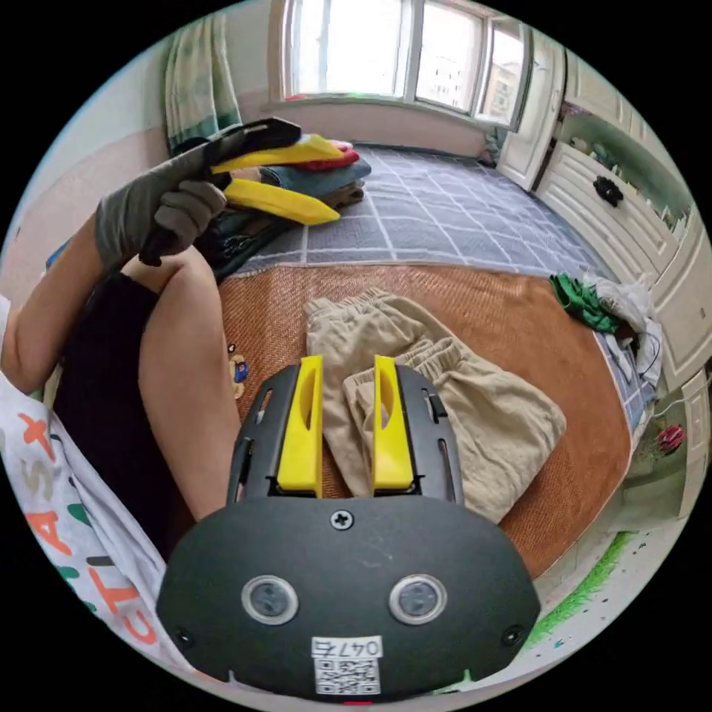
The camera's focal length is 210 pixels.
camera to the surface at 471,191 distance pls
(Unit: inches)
The depth is 28.2 in.
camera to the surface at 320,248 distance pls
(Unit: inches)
The depth is 15.6 in.
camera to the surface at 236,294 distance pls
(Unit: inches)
The depth is 13.0 in.
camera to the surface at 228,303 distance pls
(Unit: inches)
The depth is 12.6 in.
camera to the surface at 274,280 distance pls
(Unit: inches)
The depth is 13.1 in.
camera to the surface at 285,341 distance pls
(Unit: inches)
The depth is 11.5 in.
